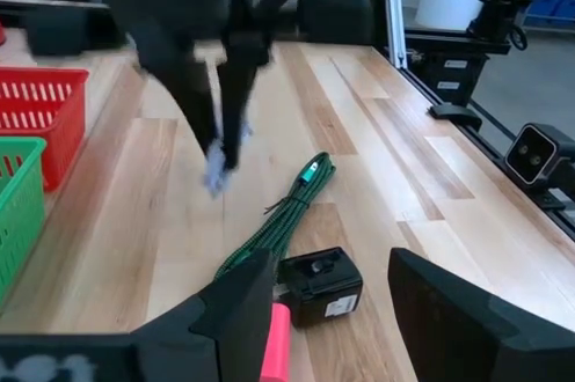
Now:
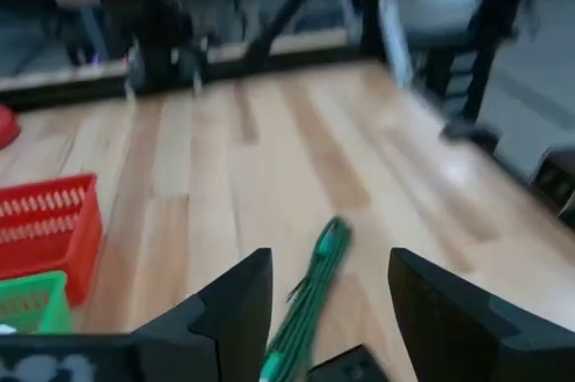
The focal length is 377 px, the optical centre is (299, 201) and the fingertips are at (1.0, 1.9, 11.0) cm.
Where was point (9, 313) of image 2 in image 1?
out of view
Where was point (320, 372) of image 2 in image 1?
[292, 264]
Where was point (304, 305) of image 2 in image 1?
[283, 216]
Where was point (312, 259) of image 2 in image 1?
[294, 184]
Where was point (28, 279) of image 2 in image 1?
[6, 139]
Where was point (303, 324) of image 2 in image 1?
[280, 231]
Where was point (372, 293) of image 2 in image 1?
[349, 223]
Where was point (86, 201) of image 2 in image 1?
[73, 95]
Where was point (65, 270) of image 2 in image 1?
[46, 138]
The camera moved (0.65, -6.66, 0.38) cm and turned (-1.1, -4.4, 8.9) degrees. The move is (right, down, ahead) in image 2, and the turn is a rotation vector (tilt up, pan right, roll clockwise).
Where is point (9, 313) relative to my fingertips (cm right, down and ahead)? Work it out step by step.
Same point in image 1: out of view, so can't triangulate
Estimated depth: about 24.8 cm
Right of the camera: about -19.3 cm
Down from the camera: about 7.5 cm
Offset = (right, down, depth) - fingertips = (-19.3, 7.5, 24.8) - (1.0, 1.9, 11.0) = (-20.3, 5.6, 13.8) cm
Between the fingers? no
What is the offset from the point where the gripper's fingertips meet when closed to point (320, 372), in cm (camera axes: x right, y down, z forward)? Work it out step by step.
Same point in image 1: (292, 264)
Lens distortion: small
Without the rotation = (292, 264) rotated by (1.1, 4.4, -8.9) degrees = (330, 255)
Disparity in y = 255 - 372 = -117 px
Pixels from centre = 255 - 201 = 54 px
Depth = (focal length * move down - pixels from centre * move ahead) / disparity = (377 * (-6.66) - 54 * 0.38) / (-117) = (-2510.82 - 20.52) / (-117) = -2531.34 / (-117) = 21.6 cm
Right of the camera = (x - centre x) * depth / focal length = (320 - 299) * 21.6 / 377 = 1.2 cm
Down from the camera = (y - centre y) * depth / focal length = (372 - 201) * 21.6 / 377 = 9.8 cm
Offset = (right, down, depth) - fingertips = (1.2, 9.8, 21.6) - (1.0, 1.9, 11.0) = (0.2, 7.9, 10.6) cm
Between the fingers? no
